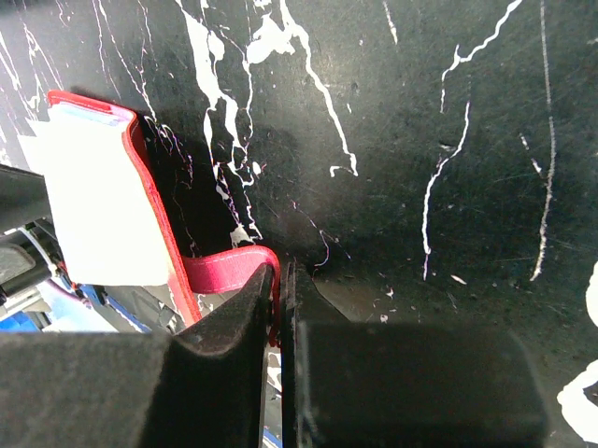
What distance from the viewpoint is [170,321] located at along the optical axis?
0.292 m

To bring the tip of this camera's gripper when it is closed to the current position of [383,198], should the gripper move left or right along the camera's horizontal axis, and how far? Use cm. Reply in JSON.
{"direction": "right", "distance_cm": 3.3}

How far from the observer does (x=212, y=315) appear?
0.291ft

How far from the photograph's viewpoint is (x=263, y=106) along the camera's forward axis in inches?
4.80

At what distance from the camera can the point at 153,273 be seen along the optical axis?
191mm

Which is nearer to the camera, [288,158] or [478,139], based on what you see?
[478,139]

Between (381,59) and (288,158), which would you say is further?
(288,158)

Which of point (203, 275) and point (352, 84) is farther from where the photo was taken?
point (203, 275)

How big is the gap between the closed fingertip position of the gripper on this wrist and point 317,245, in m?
0.021

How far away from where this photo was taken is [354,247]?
126 mm

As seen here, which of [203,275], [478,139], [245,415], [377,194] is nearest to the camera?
[245,415]

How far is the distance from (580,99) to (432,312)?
7.2 cm

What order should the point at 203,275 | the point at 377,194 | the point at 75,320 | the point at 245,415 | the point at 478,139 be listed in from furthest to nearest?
the point at 75,320, the point at 203,275, the point at 377,194, the point at 478,139, the point at 245,415

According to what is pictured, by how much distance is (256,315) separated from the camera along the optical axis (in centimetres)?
9.1

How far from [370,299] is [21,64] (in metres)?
0.259

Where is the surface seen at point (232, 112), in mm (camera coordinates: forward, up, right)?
(132, 42, -24)

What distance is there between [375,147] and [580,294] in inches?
2.46

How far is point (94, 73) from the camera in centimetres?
17.9

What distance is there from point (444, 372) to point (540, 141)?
6.8cm

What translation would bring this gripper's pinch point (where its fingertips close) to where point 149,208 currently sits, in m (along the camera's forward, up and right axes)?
(0.022, 0.026, -0.062)

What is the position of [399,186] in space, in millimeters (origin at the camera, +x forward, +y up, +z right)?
(104, 12, 28)

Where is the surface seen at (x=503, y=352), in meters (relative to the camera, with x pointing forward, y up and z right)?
(0.033, -0.011, 0.018)

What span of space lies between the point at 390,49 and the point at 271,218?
0.257 feet

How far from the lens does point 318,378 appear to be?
3.8 cm

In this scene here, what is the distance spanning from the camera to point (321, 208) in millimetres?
127

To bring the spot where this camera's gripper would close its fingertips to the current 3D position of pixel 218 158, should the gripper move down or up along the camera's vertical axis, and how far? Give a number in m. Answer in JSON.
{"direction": "up", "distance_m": 0.045}

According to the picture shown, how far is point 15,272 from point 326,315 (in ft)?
1.361
